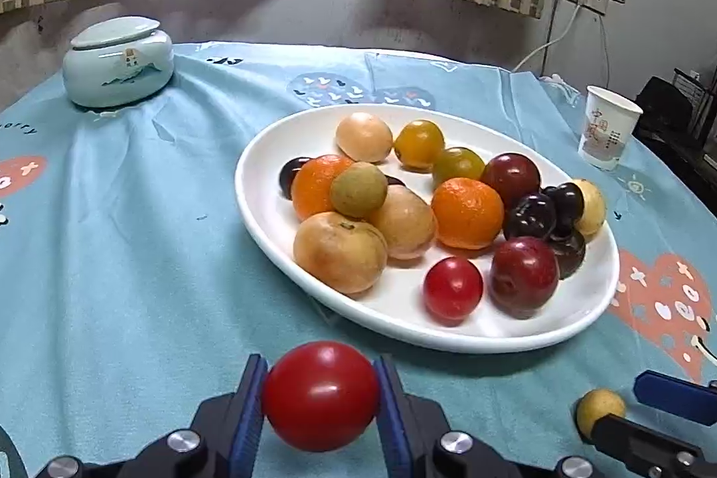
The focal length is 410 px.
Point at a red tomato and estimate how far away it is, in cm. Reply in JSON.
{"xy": [319, 395], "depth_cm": 9.9}
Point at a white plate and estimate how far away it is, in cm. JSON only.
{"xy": [401, 290], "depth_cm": 21.4}
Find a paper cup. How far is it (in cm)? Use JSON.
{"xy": [611, 122], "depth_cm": 34.7}
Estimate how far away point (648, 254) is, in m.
0.268
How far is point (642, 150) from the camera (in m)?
0.415
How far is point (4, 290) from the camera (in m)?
0.189
